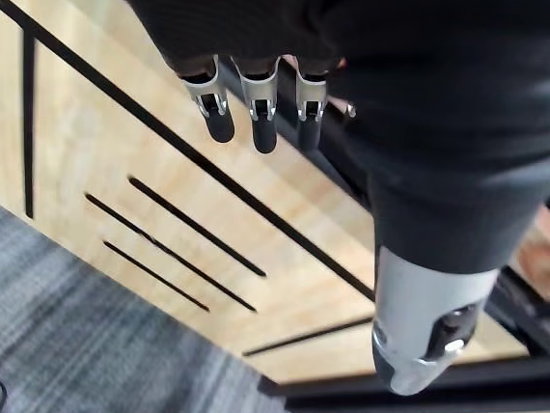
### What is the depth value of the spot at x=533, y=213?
2.3 inches

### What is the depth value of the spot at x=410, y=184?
2.4 inches

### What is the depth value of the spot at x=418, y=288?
3.1 inches

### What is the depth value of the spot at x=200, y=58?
3.8 inches

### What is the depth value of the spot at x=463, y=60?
1.7 inches

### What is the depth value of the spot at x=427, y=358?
3.7 inches

